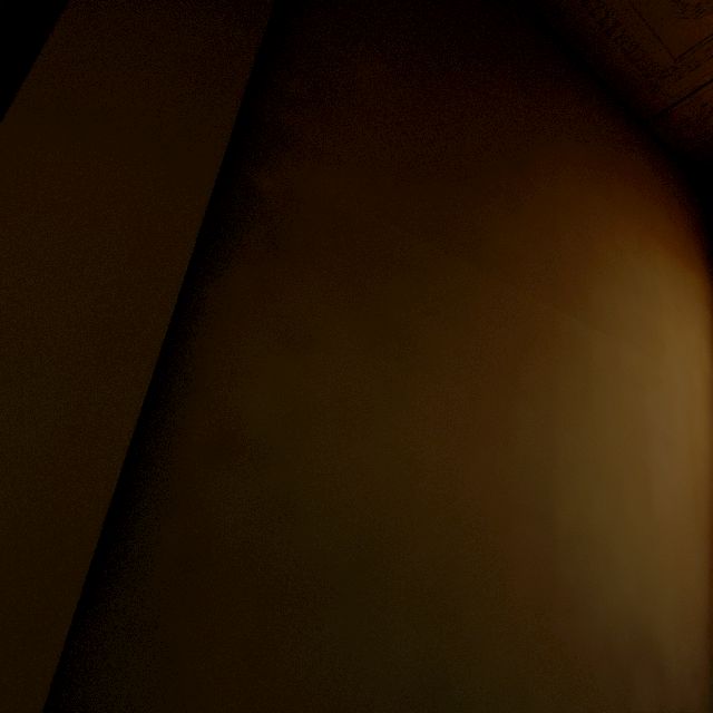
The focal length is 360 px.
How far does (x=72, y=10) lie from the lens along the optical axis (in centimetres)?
62

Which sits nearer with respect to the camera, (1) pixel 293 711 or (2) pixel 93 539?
(2) pixel 93 539

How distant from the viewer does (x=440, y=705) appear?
790mm

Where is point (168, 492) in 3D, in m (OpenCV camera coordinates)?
(-0.32, 0.23, 0.61)

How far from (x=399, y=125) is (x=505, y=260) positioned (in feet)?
1.71

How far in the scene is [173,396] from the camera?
2.10ft

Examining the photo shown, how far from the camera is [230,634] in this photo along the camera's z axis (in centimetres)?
62

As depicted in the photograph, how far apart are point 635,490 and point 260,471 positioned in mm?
1374

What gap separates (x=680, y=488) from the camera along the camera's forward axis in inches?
57.4

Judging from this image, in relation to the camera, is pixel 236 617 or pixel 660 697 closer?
pixel 236 617

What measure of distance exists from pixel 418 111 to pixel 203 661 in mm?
1412

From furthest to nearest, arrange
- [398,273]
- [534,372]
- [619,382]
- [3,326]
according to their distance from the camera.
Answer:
[619,382]
[534,372]
[398,273]
[3,326]

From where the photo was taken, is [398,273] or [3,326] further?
[398,273]

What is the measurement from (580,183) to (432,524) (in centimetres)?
149

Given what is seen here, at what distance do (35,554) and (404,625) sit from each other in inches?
27.4

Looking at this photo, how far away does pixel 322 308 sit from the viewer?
814 millimetres

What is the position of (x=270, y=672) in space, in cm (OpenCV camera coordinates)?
(-16, 57, 64)

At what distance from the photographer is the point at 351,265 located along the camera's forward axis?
87 cm

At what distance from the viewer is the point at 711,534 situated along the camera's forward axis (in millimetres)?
1520

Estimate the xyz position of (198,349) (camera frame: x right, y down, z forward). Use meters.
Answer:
(-0.30, -0.01, 0.67)

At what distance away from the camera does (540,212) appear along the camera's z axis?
1.31 m

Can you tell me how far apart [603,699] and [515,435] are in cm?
81

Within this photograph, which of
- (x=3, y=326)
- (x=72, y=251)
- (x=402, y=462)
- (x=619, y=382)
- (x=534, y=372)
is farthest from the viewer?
(x=619, y=382)
